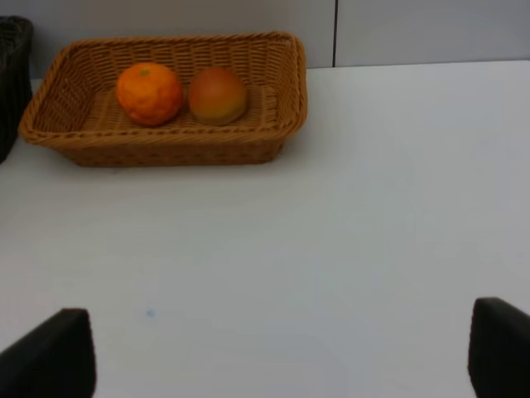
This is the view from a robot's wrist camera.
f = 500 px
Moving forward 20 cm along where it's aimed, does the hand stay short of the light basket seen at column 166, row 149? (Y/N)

Y

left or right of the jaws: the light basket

left

